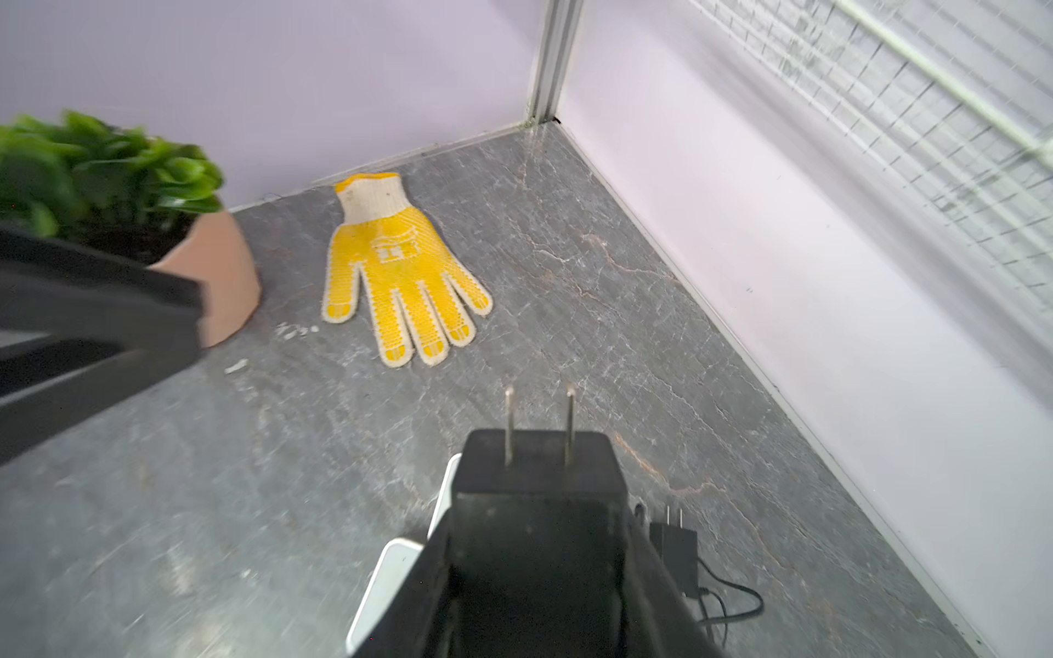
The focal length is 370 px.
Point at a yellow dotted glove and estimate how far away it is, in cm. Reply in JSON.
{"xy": [389, 250], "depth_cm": 41.4}
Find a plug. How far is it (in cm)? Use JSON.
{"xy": [674, 542], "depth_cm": 32.0}
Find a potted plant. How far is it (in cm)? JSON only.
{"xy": [107, 188], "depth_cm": 23.2}
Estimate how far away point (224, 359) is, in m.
0.340
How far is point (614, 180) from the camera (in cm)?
53.6
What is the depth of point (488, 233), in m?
0.459
